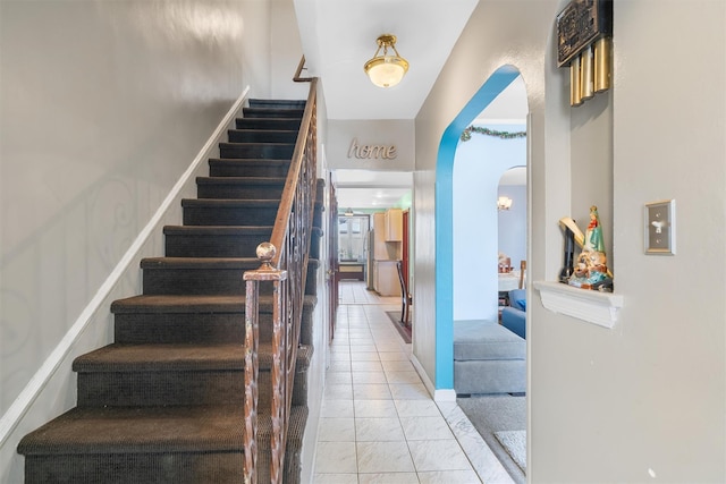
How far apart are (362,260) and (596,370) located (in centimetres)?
1242

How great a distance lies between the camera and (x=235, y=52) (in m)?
3.62

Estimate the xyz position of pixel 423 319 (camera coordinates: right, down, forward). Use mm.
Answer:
(605, 769, 3492)

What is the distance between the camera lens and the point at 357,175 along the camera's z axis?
19.1 feet

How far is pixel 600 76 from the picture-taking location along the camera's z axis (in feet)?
3.66

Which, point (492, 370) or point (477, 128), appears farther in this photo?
point (477, 128)

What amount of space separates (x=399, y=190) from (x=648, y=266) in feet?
24.6

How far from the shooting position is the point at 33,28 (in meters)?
1.26

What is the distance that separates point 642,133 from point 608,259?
0.42 meters

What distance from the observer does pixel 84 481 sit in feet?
4.01

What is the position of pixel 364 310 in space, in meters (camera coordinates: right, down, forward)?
(0.03, 1.40, 7.19)

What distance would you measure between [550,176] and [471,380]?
2.26 meters

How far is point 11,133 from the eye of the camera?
117 centimetres

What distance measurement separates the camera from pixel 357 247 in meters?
13.8

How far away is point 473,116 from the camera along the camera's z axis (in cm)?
250

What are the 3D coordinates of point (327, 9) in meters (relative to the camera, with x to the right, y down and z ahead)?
(-0.21, -1.38, 2.08)

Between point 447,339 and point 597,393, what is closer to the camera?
point 597,393

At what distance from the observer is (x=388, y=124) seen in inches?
153

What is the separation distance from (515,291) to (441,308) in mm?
1817

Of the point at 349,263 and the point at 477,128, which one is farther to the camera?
the point at 349,263

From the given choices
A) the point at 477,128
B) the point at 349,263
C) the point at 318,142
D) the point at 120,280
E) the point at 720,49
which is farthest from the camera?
the point at 349,263

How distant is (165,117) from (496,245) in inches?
128

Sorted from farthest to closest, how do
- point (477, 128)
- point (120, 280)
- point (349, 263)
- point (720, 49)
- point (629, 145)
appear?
point (349, 263) → point (477, 128) → point (120, 280) → point (629, 145) → point (720, 49)
